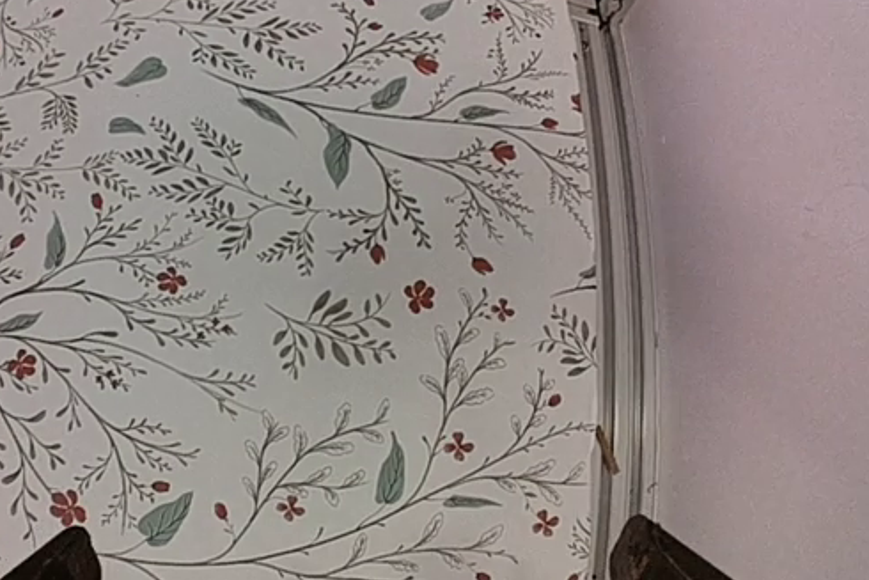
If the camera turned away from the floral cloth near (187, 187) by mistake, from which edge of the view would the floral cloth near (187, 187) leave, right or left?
left

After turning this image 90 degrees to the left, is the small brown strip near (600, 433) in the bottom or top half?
top

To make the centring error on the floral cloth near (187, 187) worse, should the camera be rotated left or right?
right

